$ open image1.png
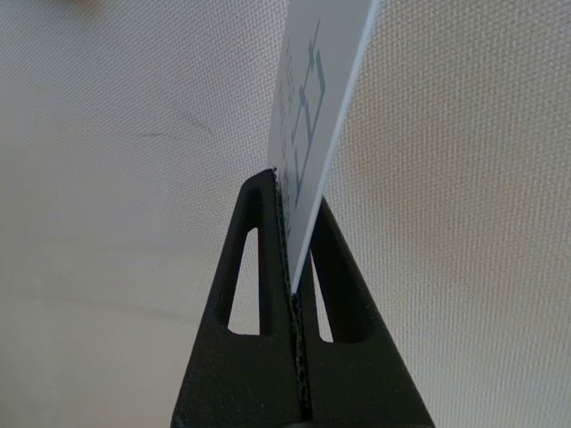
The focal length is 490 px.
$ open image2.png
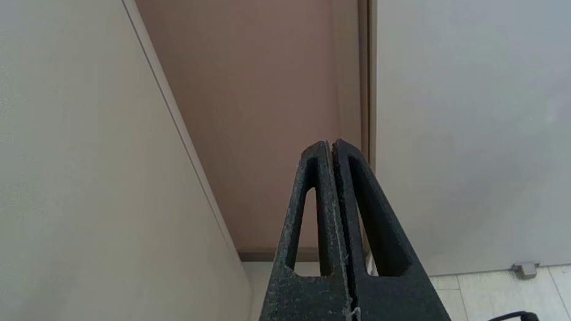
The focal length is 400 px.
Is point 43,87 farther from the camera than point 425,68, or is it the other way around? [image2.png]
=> Point 425,68
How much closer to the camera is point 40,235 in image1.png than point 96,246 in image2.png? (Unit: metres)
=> 0.129 m
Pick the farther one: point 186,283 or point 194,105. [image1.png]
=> Point 186,283
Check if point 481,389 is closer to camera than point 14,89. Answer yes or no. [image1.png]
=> Yes
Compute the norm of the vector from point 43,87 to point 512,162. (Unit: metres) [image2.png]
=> Roughly 0.639 m
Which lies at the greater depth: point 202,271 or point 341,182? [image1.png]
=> Point 202,271
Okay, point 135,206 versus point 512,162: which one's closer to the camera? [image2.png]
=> Point 135,206
